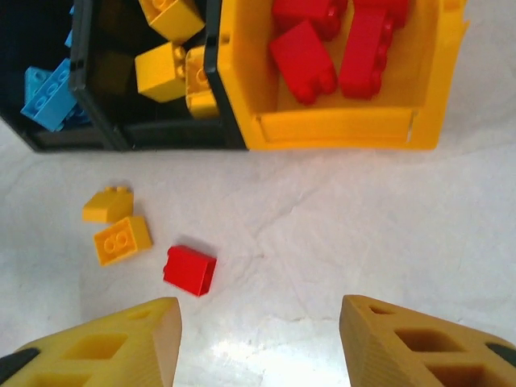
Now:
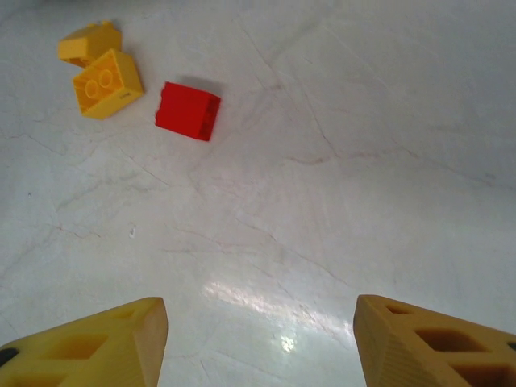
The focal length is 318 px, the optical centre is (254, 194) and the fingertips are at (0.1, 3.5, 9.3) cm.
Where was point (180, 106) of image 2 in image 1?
[184, 267]
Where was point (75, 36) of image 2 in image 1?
[97, 205]
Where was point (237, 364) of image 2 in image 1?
out of view
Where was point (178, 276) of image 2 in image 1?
out of view
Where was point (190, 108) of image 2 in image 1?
[193, 269]
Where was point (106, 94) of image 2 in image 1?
[121, 252]
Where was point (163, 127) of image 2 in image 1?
[170, 282]
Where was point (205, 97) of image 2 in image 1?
[205, 261]
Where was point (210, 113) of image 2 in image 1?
[208, 274]
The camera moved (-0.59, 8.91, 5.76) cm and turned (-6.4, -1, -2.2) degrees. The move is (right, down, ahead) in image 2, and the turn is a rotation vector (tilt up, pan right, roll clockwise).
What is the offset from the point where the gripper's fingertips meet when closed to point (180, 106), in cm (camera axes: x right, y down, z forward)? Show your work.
Same point in image 1: (184, 267)
Lens distortion: small
Corrected for the turn = (184, 267) rotated by (6.4, 1, 2.2) degrees = (189, 228)
Disparity in y = 228 − 106 = 122 px
Pixels from centre = 228 − 194 = 34 px
Depth = (focal length × move down − pixels from centre × move ahead) ÷ disparity = (318 × 8.91 − 34 × 5.76) ÷ 122 = (2833.38 − 195.84) ÷ 122 = 2637.54 ÷ 122 = 21.6 cm
Right of the camera = (x − centre x) × depth ÷ focal length = (180 − 254) × 21.6 ÷ 318 = -5.0 cm
Down from the camera = (y − centre y) × depth ÷ focal length = (106 − 194) × 21.6 ÷ 318 = -6.0 cm
Offset = (right, down, depth) − fingertips = (-5.0, -6.0, 21.6) − (0.1, 3.5, 9.3) = (-5.1, -9.5, 12.3) cm
Between the fingers? no
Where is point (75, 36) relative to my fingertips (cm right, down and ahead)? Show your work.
Same point in image 1: (97, 205)
Lens distortion: small
Corrected for the turn = (97, 205) rotated by (6.4, 1, 2.2) degrees = (104, 164)
Disparity in y = 164 − 36 = 128 px
Pixels from centre = 164 − 194 = -30 px
Depth = (focal length × move down − pixels from centre × move ahead) ÷ disparity = (318 × 8.91 − (-30) × 5.76) ÷ 128 = (2833.38 − (-172.8)) ÷ 128 = 3006.18 ÷ 128 = 23.5 cm
Right of the camera ≈ -13.4 cm
Down from the camera ≈ -11.9 cm
Offset = (right, down, depth) − fingertips = (-13.4, -11.9, 23.5) − (0.1, 3.5, 9.3) = (-13.5, -15.4, 14.2) cm
Between the fingers? no
